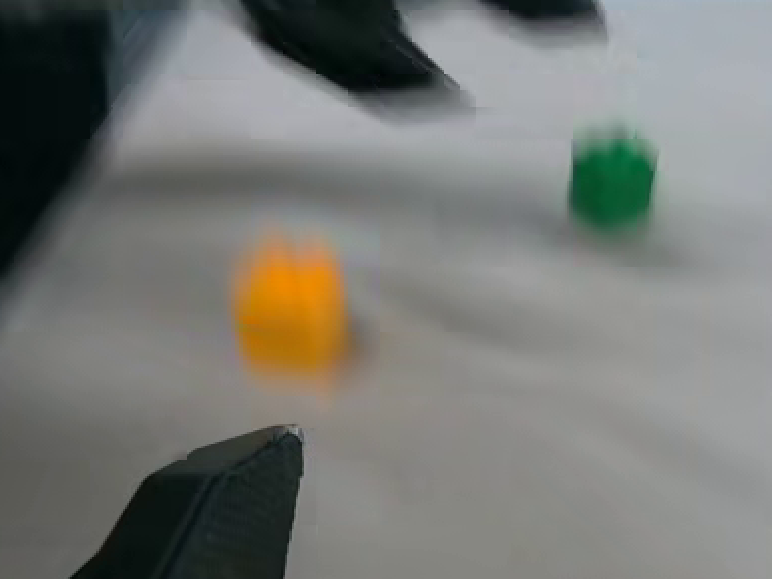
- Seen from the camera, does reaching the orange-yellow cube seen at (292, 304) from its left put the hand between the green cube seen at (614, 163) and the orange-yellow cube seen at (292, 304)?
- no
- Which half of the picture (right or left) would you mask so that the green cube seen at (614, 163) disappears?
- right
